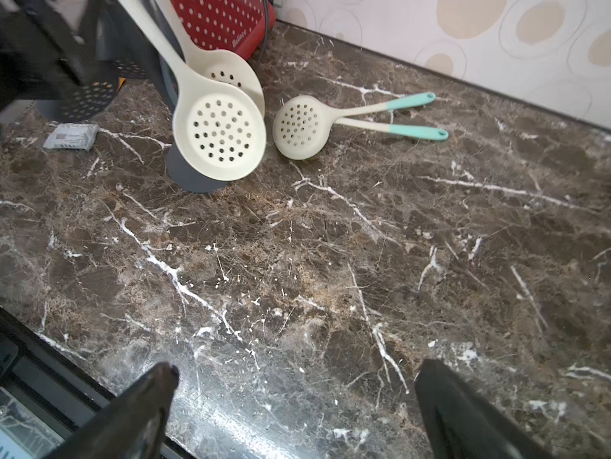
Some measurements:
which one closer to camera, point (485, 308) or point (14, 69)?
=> point (14, 69)
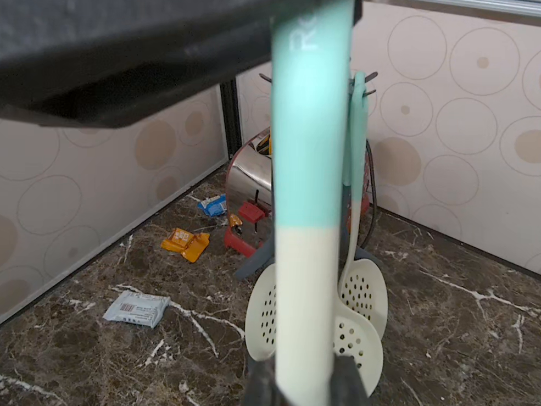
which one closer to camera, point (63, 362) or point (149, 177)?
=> point (63, 362)
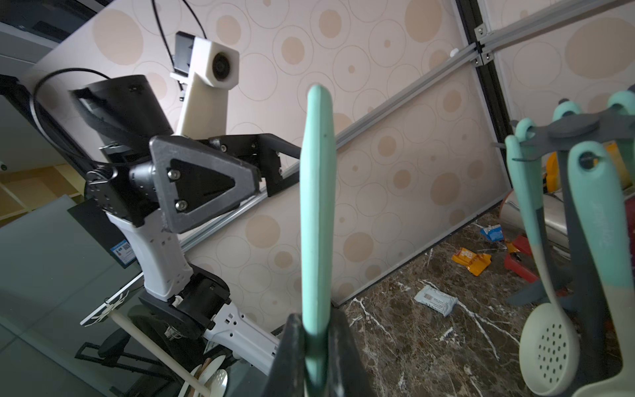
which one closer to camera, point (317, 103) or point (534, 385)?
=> point (317, 103)
